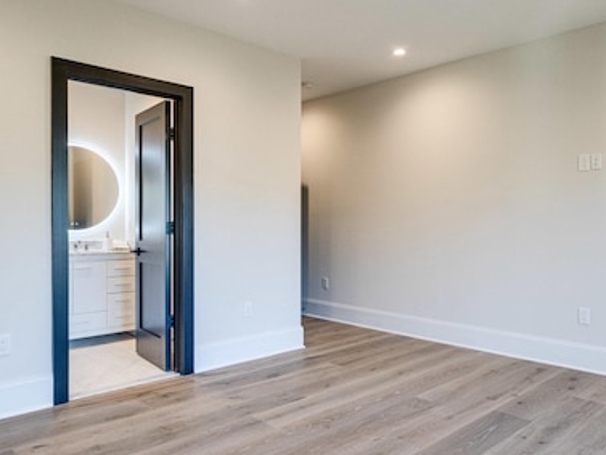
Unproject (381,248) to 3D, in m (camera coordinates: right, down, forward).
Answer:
(0.87, 0.22, 5.00)

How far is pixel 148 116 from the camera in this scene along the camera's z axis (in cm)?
409

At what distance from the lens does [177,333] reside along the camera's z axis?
3.77m

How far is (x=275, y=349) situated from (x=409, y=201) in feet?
6.41

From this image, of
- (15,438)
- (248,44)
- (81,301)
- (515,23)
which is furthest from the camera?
(81,301)

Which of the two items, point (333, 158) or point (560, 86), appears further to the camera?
point (333, 158)

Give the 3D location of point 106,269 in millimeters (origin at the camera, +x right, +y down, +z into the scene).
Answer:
(-1881, 409, 4963)

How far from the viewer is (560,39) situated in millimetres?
3527

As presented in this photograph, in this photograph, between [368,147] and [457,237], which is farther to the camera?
[368,147]

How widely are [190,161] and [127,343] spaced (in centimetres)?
211

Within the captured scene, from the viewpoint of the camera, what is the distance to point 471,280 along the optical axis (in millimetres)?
4165

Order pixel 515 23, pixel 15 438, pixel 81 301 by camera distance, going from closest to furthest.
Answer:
1. pixel 15 438
2. pixel 515 23
3. pixel 81 301

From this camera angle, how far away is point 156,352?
3.99 meters

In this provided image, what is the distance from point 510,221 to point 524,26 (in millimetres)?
1578

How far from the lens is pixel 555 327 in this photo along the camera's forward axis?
141 inches

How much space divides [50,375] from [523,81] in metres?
4.10

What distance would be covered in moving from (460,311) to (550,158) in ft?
5.26

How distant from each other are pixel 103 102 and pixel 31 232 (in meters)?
2.64

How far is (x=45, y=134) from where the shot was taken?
125 inches

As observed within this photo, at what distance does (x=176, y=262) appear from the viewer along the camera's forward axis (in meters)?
3.76

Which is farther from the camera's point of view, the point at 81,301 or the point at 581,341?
the point at 81,301

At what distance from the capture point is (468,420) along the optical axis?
2630mm

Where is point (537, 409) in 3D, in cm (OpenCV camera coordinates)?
(146, 113, 273)
